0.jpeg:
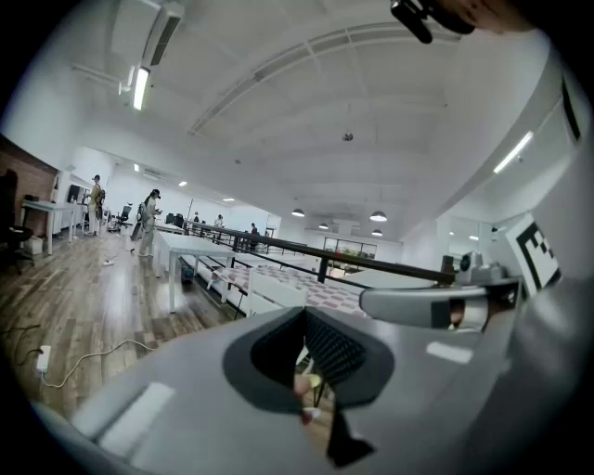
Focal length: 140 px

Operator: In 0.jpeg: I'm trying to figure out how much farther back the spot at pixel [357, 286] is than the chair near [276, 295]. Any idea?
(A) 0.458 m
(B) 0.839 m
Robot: (A)
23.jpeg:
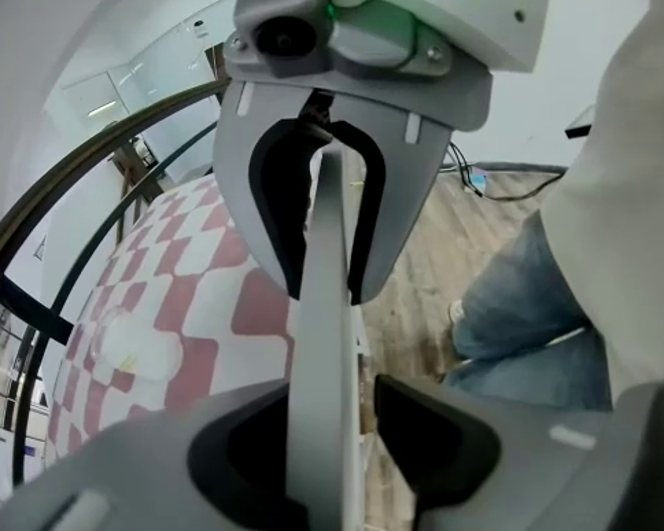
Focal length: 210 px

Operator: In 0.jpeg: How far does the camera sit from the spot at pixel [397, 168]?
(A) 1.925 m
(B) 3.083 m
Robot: (B)
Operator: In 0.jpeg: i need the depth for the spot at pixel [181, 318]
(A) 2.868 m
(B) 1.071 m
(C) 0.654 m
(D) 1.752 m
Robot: (B)
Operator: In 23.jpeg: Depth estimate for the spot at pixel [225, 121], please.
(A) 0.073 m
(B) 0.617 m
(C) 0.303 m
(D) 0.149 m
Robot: (A)
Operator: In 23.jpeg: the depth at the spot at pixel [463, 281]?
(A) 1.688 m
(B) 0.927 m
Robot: (B)
